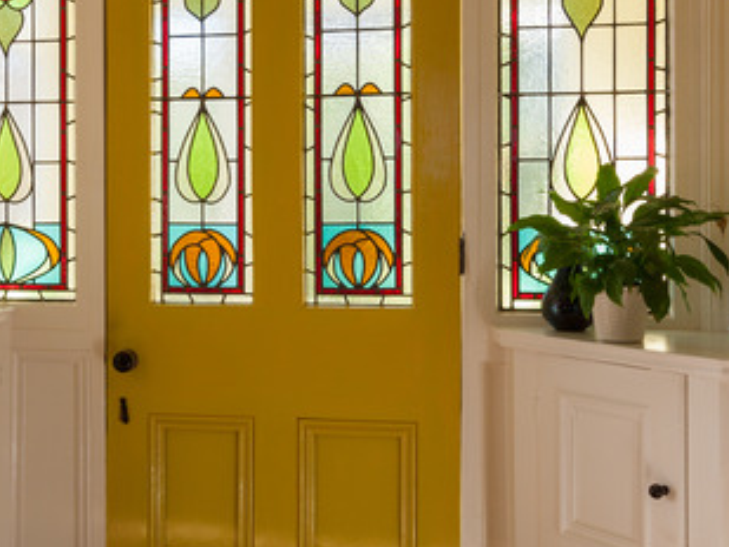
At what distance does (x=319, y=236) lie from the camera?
11.4 ft

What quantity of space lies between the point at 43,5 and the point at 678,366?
2.03m

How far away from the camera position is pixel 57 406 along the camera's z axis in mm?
3538

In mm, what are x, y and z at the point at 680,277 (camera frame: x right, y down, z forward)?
(721, 8, 2966)

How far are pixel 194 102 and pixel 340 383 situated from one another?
90 cm

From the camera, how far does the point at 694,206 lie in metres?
3.32

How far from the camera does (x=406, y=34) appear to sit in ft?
11.3

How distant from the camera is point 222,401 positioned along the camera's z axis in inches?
138

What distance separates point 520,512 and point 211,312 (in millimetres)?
1001

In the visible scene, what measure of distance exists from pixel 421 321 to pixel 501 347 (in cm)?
23

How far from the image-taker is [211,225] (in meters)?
3.50

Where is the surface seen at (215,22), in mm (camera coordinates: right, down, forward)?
(-426, -720, 3484)

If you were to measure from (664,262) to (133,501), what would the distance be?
162 cm

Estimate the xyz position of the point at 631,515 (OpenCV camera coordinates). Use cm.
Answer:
(61, 56, 297)

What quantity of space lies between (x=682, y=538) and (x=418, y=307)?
94cm

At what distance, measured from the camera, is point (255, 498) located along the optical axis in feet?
11.5

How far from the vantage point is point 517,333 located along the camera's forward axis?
10.5 feet

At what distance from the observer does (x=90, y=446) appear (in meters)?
3.53
